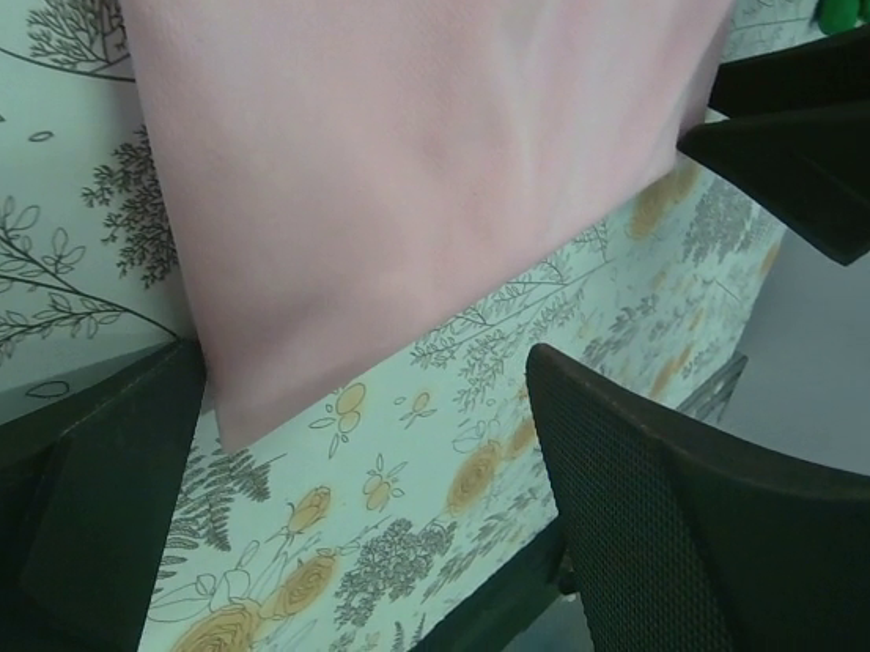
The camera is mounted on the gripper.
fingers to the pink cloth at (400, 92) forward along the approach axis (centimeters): 5.1
